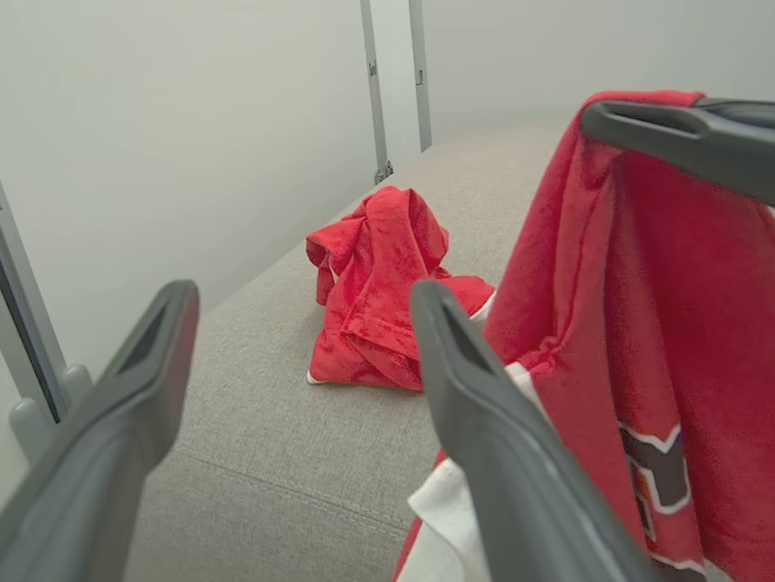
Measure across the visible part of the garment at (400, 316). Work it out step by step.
True size ≈ 13.9 cm
Edge pixels: (399, 191), (401, 387)
Size in pixels = √((401 - 399)² + (387 - 191)²) = 196 px
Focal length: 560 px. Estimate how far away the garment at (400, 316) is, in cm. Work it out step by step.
Distance = focal length · true size / size in pixels = 560 · 13.9 / 196 = 39.7 cm
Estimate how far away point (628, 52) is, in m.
1.06
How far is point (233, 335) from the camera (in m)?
0.51
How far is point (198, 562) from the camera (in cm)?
39.3
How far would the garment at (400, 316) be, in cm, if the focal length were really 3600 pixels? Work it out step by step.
Distance = focal length · true size / size in pixels = 3600 · 13.9 / 196 = 255.3 cm
